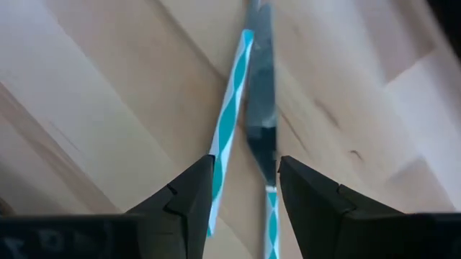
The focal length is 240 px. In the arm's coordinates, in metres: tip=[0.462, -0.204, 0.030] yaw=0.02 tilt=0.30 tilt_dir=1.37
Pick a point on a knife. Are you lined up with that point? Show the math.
Knife: pixel (261, 108)
Spot straight below the gripper: (242, 154)
Gap right in the picture ≈ 0.012 m
Gap up in the picture ≈ 0.028 m
Picture right, in the arm's axes = (cos(yaw), sin(yaw)) = (cos(0.02), sin(0.02)) = (1.000, 0.020)
Picture up, in the arm's axes = (-sin(yaw), cos(yaw)) = (-0.020, 1.000)
Move = gap right · picture right + gap up · picture up = 0.012 · (1.000, 0.020) + 0.028 · (-0.020, 1.000) = (0.011, 0.028) m
New position = tip + move = (0.462, -0.204) + (0.011, 0.028) = (0.473, -0.176) m
Length of the move = √(0.011² + 0.028²) = 0.030 m
Lined up (within 0.02 m)? 0.030 ≥ 0.02, so no
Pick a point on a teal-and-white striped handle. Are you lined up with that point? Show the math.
Teal-and-white striped handle: pixel (230, 108)
Spot straight below the gripper: (242, 154)
Gap right in the picture ≈ -0.006 m
Gap up in the picture ≈ 0.027 m
Picture right, in the arm's axes = (cos(yaw), sin(yaw)) = (cos(0.02), sin(0.02)) = (1.000, 0.020)
Picture up, in the arm's axes = (-sin(yaw), cos(yaw)) = (-0.020, 1.000)
Move = gap right · picture right + gap up · picture up = -0.006 · (1.000, 0.020) + 0.027 · (-0.020, 1.000) = (-0.007, 0.027) m
New position = tip + move = (0.462, -0.204) + (-0.007, 0.027) = (0.455, -0.177) m
Length of the move = √((-0.007)² + 0.027²) = 0.028 m
Lined up (within 0.02 m)? 0.028 ≥ 0.02, so no
